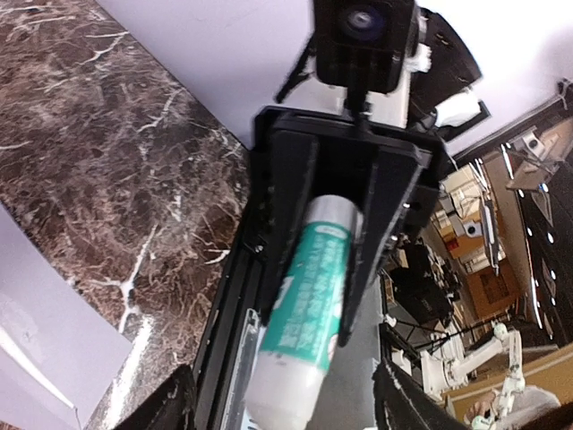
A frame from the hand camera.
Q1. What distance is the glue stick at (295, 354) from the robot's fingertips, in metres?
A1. It's 0.021 m.

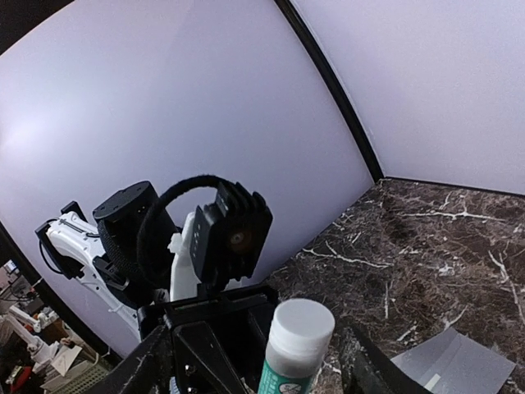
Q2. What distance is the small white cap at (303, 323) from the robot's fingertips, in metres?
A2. It's 0.019 m.

